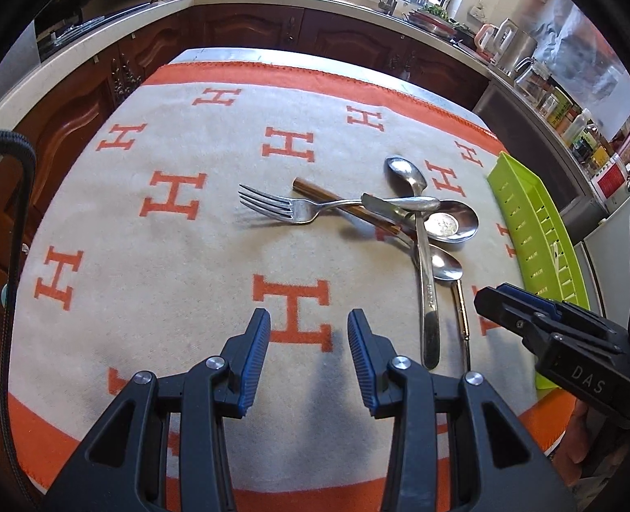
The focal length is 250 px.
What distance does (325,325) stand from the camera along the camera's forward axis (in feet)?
0.47

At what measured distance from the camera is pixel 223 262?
14.7cm

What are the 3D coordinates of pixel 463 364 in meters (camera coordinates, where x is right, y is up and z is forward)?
(0.110, -0.081, 0.149)

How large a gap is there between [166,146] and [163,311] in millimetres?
148

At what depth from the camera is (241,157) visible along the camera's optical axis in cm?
19.0

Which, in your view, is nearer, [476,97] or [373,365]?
[373,365]

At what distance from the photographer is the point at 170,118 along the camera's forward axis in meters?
0.20

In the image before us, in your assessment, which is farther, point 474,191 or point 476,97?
point 476,97

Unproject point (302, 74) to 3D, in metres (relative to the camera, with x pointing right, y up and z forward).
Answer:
(-0.016, 0.261, 0.294)

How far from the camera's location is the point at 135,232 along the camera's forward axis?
0.460ft

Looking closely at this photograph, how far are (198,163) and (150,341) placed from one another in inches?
5.50

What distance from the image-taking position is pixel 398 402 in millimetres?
68

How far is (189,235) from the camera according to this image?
150 mm

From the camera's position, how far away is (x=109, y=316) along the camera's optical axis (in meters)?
0.11

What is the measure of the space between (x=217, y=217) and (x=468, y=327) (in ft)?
0.65

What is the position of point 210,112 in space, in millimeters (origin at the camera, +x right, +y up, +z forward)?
(-108, 148, 213)

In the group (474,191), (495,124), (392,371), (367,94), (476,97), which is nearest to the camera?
(392,371)

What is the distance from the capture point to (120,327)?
0.366 ft

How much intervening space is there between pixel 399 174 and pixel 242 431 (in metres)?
0.23

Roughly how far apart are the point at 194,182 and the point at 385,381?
17.9 centimetres

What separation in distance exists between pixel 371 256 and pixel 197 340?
125mm

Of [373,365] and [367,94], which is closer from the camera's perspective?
[373,365]

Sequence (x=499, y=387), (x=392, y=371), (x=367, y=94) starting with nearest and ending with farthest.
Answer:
(x=392, y=371)
(x=499, y=387)
(x=367, y=94)
